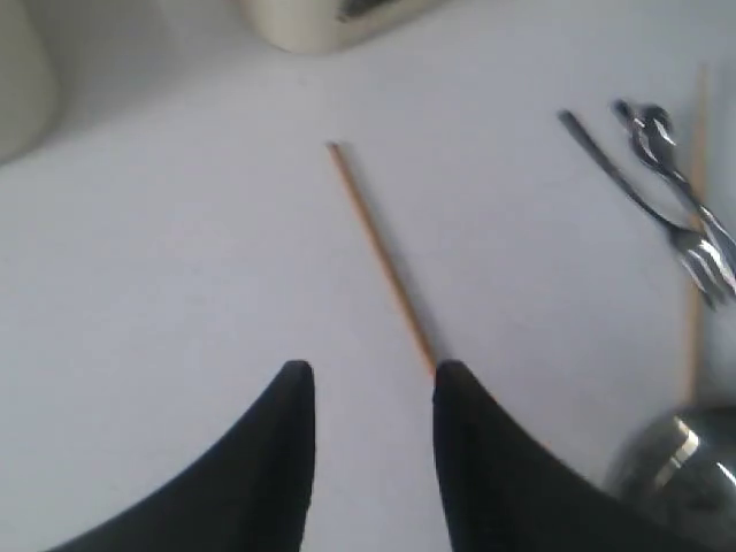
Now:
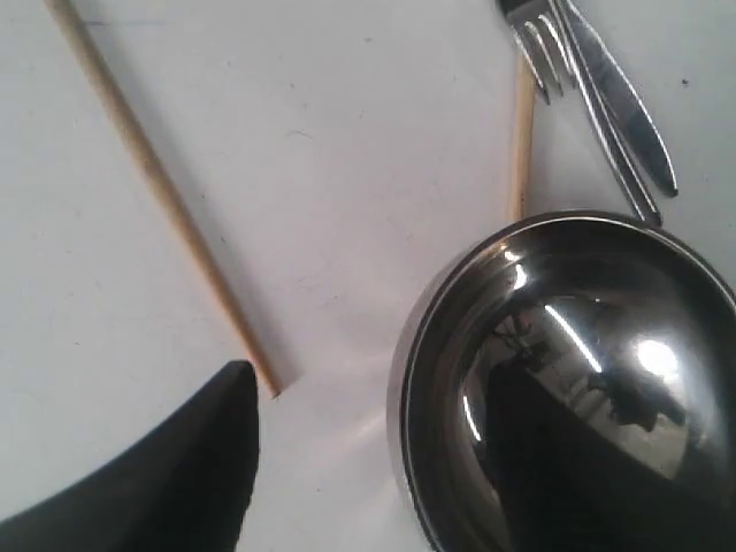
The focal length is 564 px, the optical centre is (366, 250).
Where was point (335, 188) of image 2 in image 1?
[546, 365]
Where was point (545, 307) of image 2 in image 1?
[722, 470]
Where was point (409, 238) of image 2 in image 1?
[605, 408]
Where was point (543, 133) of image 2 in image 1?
[711, 334]
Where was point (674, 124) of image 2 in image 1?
out of view
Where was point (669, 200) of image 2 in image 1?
out of view
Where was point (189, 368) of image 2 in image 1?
hidden
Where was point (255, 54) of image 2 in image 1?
[490, 271]
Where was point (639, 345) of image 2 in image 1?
out of view
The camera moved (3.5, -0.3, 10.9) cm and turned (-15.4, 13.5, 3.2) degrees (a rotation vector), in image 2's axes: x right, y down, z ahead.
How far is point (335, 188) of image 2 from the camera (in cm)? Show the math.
Match in image 1: (546, 365)
Lens distortion: small
With the camera's turn undone = (546, 365) rotated by (15.4, -13.5, -3.2) degrees = (407, 204)
Shift in x = 407 − 335 = 72 px
Pixels from centre = 407 − 366 = 41 px
Depth = (focal length × move right − pixels from centre × move ahead) / shift = (564 × 3.5 − 41 × 10.9) / 72 = (1974 − 446.9) / 72 = 1527.1 / 72 = 21.2 cm
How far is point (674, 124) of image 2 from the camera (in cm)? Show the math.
Match in image 1: out of view, so can't triangulate
Depth ≈ 26.0 cm
